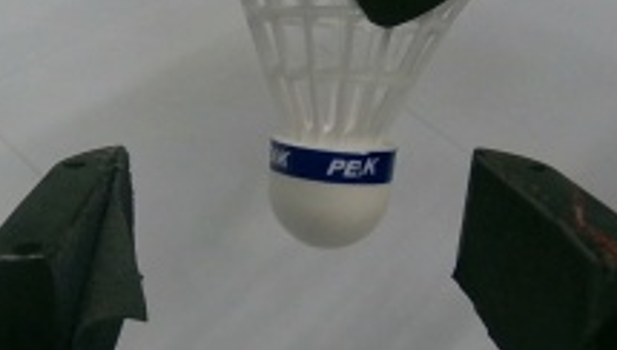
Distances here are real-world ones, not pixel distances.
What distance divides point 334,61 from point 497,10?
22.0cm

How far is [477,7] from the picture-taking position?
0.301m

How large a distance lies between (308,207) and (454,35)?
187 mm

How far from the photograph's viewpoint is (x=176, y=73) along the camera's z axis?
23.5 cm

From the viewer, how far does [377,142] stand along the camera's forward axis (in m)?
0.122

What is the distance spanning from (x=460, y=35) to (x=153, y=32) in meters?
0.134

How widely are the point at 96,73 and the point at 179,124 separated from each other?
0.038m

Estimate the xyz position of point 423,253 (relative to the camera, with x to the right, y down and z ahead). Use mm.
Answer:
(38, 26, 207)

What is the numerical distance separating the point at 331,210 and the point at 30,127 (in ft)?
0.428

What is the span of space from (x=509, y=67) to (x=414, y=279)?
4.90 inches

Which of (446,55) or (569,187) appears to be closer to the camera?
(569,187)

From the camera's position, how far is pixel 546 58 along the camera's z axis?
29.0 centimetres

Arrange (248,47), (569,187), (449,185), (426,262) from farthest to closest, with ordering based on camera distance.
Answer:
(248,47)
(449,185)
(426,262)
(569,187)

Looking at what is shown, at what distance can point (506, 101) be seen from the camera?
0.265 m

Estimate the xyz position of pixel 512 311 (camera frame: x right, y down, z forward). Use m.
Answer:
(0.031, 0.021, 0.096)

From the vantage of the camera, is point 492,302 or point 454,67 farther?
point 454,67

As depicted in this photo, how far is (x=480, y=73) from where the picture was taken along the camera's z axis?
273mm

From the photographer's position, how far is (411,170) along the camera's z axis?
230 mm

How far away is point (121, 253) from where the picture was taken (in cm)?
8.9

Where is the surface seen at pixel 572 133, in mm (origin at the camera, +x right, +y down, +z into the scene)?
(106, -16, 262)

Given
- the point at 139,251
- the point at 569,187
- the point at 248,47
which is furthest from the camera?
the point at 248,47

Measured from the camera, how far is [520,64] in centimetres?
28.4

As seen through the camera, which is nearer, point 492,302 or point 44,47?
point 492,302
